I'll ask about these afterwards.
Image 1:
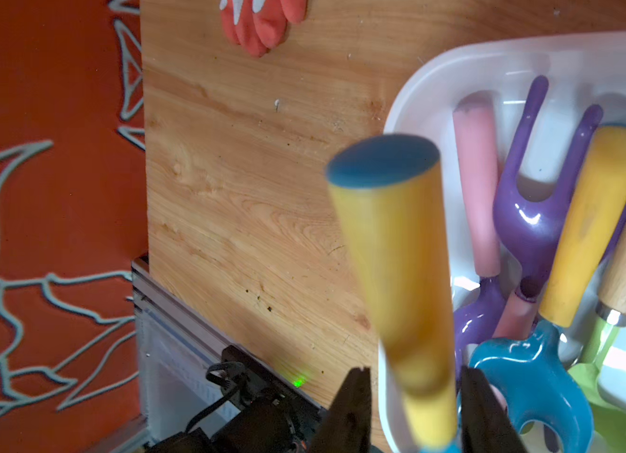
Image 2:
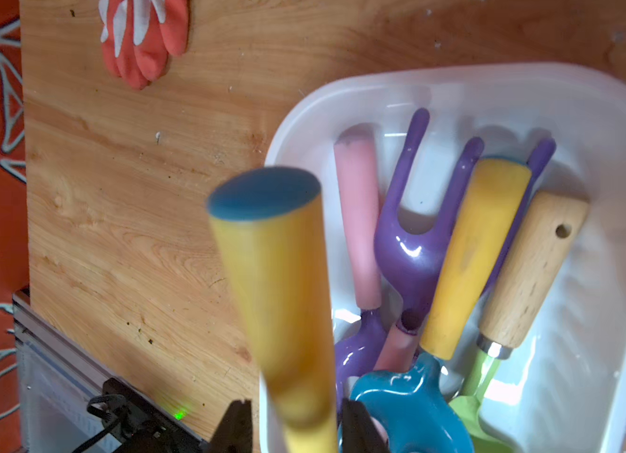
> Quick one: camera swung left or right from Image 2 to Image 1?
Left.
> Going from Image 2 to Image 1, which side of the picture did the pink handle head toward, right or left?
Right.
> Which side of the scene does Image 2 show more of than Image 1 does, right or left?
Right.
